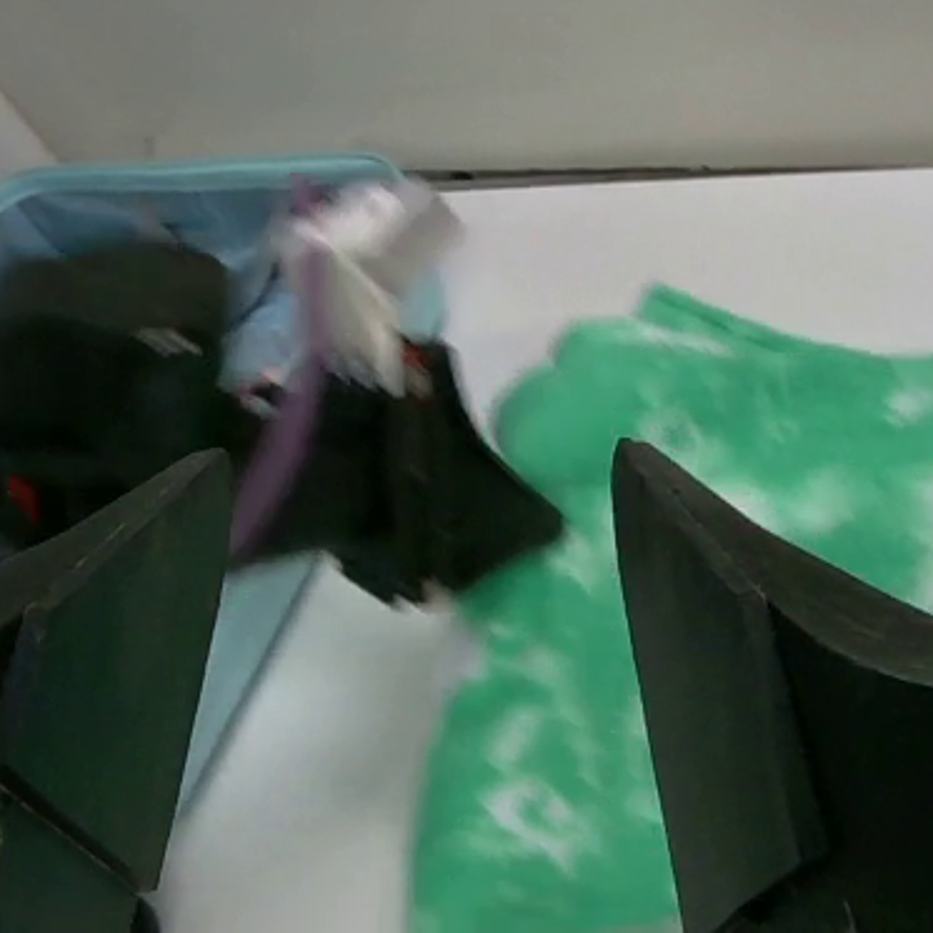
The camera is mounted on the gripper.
Question: Is the cloth seen at (789, 451) beyond where the jaws end up after a 9 centimeters advance along their pointing direction? Format: JSON
Answer: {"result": true}

Question: Is it a move to the right to line the TCP up with the cloth seen at (789, 451)? Format: JSON
Answer: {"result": true}

